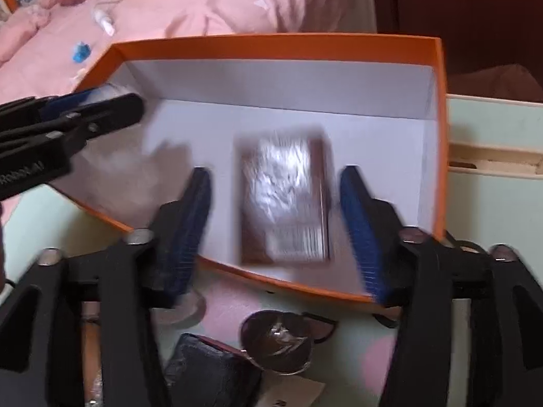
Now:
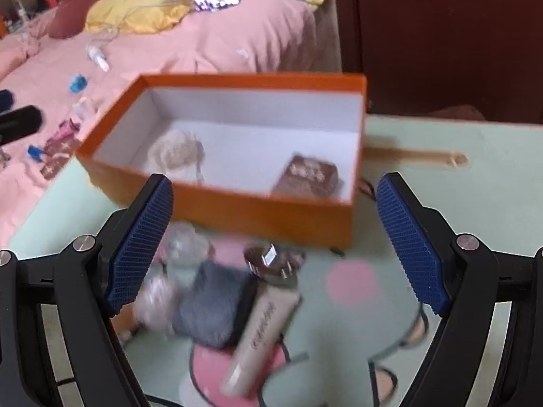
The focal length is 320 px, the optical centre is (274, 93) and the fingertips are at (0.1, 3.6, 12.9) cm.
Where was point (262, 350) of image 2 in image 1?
out of view
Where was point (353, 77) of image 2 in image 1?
[422, 37]
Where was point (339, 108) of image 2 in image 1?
[404, 85]
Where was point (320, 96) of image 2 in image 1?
[376, 67]
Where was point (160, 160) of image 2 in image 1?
[147, 160]
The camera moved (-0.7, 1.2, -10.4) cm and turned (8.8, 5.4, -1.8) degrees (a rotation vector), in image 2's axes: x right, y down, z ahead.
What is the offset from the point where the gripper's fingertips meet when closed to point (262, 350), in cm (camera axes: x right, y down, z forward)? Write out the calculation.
Same point in image 1: out of view, so can't triangulate
Depth by eye ≈ 15.3 cm
Right of the camera ≈ -0.7 cm
Down from the camera ≈ 16.2 cm
From the fingertips = (right, down, depth) − fingertips = (-0.7, 16.2, 15.3) − (0.1, 3.6, 12.9) = (-0.8, 12.6, 2.4) cm
Between the fingers? no
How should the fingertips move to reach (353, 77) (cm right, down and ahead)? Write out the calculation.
Same point in image 1: (422, 37)
Lens distortion: too large to triangulate
Depth by eye ≈ 26.3 cm
Right of the camera ≈ 6.7 cm
Down from the camera ≈ -1.3 cm
From the fingertips = (right, down, depth) − fingertips = (6.7, -1.3, 26.3) − (0.1, 3.6, 12.9) = (6.6, -4.9, 13.4) cm
Between the fingers? no
